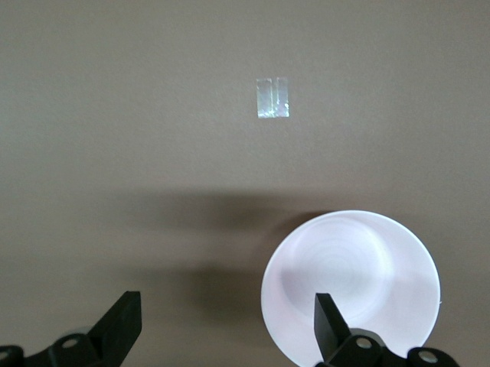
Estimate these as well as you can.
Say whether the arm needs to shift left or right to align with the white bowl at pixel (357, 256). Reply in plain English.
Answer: Should be right.
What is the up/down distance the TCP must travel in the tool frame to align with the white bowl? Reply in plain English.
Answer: 0.1 cm up.
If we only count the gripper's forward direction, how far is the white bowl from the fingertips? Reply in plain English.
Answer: 7.0 cm more.
